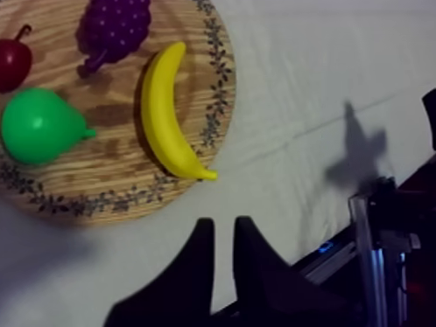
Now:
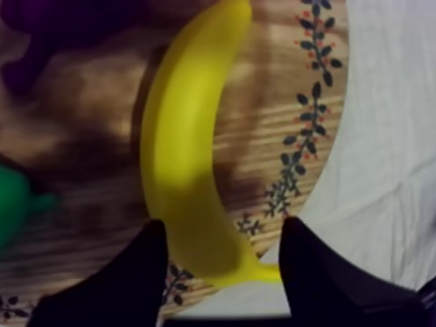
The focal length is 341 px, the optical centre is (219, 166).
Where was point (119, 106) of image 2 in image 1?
[128, 90]
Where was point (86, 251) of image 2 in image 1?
[107, 165]
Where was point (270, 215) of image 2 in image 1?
[205, 146]
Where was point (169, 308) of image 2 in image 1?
[154, 204]
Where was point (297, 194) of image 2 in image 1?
[217, 136]
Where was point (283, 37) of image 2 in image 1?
[201, 59]
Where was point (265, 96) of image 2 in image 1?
[195, 86]
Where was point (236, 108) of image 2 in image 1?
[182, 93]
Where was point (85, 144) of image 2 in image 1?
[111, 107]
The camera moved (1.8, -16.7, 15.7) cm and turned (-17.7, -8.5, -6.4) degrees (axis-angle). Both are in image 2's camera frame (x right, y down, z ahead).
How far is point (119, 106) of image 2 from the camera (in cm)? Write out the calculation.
In image 1: (128, 90)
Lens distortion: small
Without the rotation = (128, 90) rotated by (17.7, 8.5, 6.4) degrees = (189, -37)
Parallax in y = -37 - 106 = -143 px
Pixels from centre = -37 - 166 = -203 px
Depth = (focal length × move down - pixels from centre × move ahead) / parallax = (341 × (-16.7) - (-203) × 15.7) / (-143) = (-5694.7 - (-3187.1)) / (-143) = -2507.6 / (-143) = 17.5 cm
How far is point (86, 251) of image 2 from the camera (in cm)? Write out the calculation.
In image 1: (107, 165)
Lens distortion: too large to triangulate
Depth ≈ 18.3 cm
